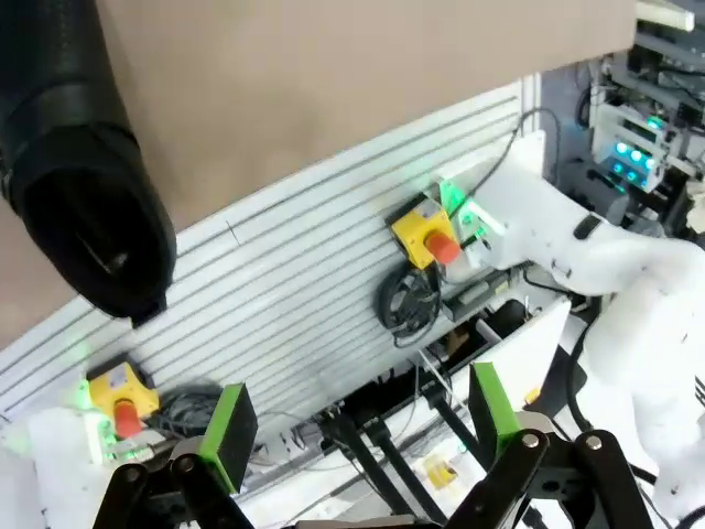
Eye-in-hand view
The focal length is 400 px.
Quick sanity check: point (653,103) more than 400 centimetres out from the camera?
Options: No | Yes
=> No
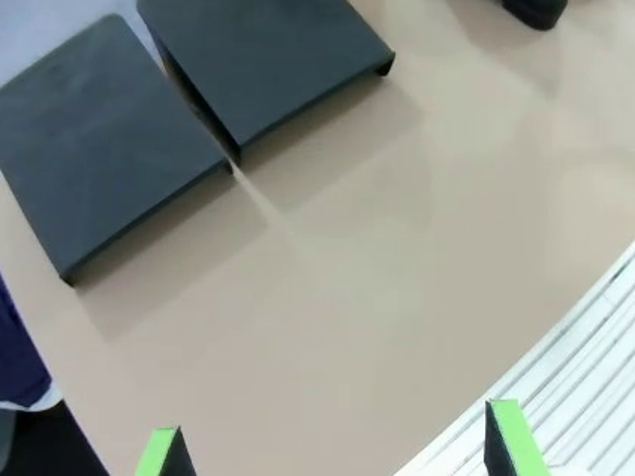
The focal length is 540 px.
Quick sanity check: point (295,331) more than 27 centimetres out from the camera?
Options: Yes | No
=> Yes
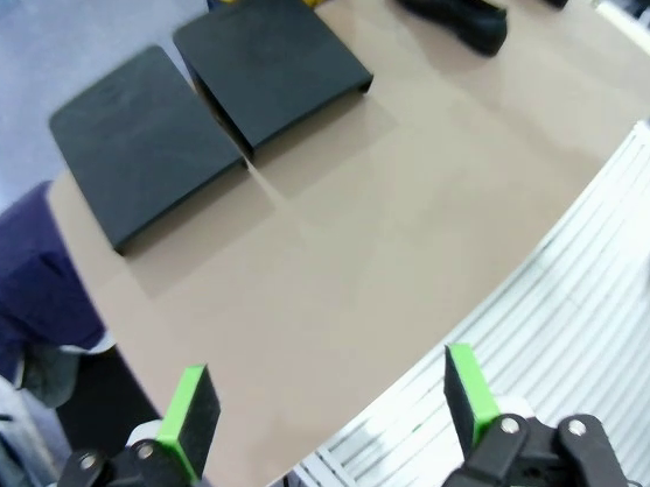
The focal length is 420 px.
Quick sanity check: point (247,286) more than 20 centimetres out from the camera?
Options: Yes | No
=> Yes
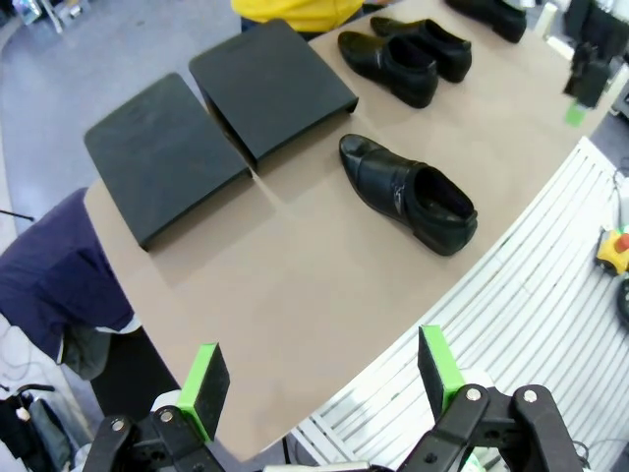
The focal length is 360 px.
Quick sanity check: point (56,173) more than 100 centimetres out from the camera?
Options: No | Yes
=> Yes
